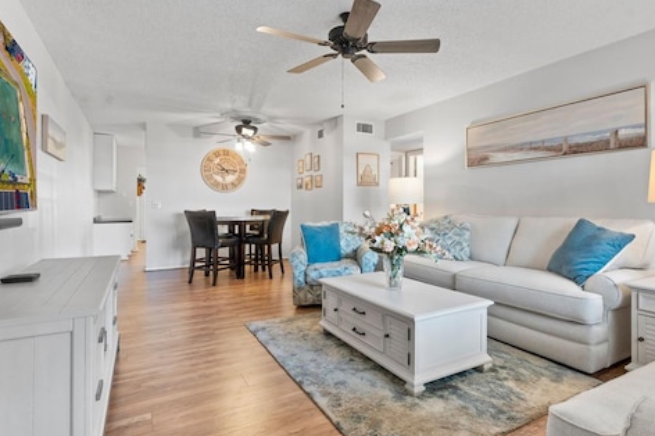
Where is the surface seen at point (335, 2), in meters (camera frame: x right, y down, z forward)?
(0.06, -1.41, 2.47)

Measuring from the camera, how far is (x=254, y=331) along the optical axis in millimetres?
3122

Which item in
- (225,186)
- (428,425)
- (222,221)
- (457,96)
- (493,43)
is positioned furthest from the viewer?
(225,186)

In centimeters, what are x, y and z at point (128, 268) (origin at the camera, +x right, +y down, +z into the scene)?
(-334, 87, 649)

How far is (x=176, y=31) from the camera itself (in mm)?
2969

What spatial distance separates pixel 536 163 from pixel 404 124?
2.27 meters

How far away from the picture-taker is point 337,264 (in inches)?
153

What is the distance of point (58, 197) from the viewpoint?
3525mm

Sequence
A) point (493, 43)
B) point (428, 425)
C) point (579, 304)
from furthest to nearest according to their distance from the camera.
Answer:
point (493, 43), point (579, 304), point (428, 425)

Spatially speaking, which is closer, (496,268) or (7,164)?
(7,164)

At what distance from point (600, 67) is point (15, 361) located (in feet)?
13.7

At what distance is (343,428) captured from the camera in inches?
68.9

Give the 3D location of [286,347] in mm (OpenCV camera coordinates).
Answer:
(-292, 961, 2748)

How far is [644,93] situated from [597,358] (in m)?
2.09

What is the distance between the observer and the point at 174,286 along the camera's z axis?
4974mm

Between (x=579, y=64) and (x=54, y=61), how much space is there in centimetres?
474

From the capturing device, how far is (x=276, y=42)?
3114 millimetres

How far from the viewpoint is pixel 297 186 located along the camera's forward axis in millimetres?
7278

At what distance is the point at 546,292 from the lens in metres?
2.40

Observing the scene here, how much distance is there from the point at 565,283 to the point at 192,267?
14.8 feet

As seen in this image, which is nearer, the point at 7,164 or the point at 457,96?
the point at 7,164

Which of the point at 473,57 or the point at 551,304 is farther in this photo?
the point at 473,57

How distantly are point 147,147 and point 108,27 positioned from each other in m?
3.64
